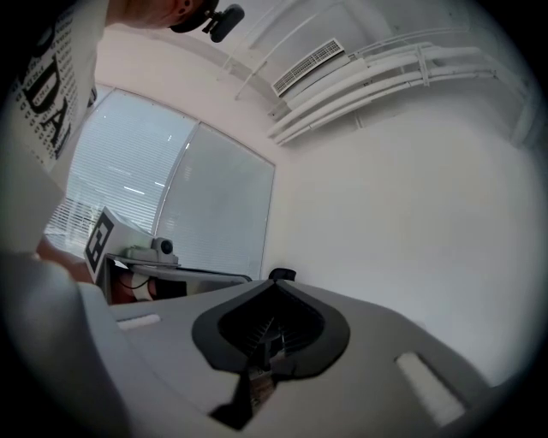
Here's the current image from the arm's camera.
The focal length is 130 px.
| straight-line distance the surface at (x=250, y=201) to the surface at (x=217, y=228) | 509mm |
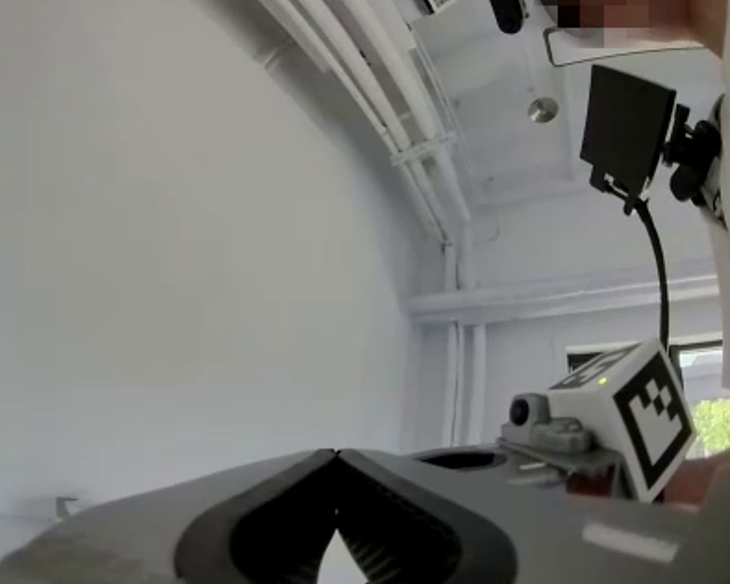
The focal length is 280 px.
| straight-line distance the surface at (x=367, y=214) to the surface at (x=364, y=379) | 1090mm |
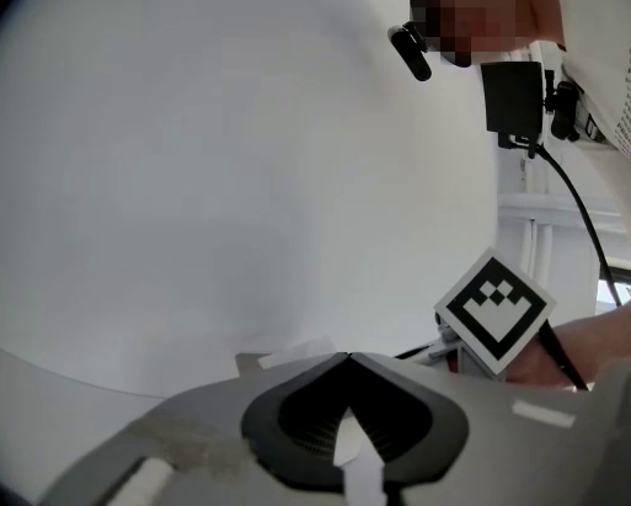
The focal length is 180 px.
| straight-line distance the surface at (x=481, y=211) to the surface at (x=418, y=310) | 717mm |
